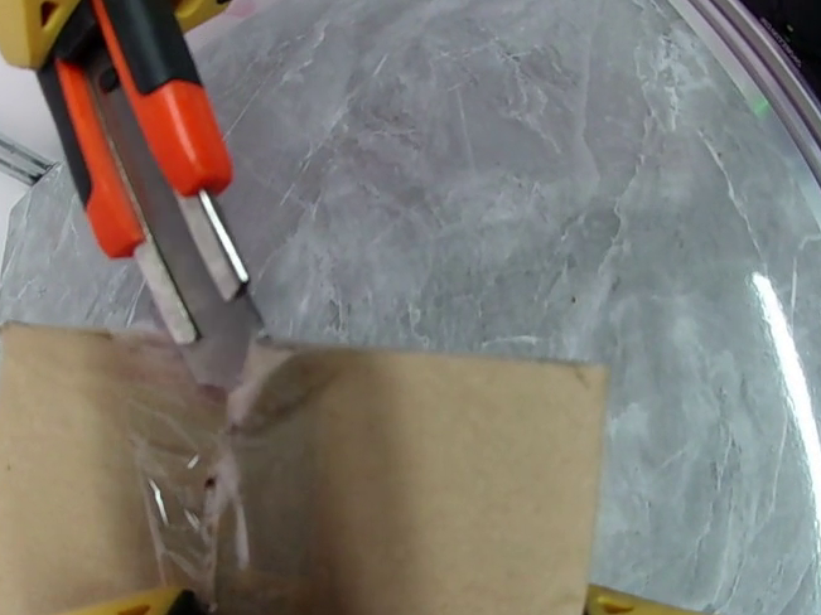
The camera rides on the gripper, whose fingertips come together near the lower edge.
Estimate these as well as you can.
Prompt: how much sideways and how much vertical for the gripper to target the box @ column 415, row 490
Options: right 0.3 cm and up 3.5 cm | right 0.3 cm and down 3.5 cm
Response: right 0.3 cm and up 3.5 cm

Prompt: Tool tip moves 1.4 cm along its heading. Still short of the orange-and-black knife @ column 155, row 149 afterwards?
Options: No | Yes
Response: Yes

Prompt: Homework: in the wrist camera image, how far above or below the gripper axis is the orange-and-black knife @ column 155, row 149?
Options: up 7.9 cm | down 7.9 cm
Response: up 7.9 cm

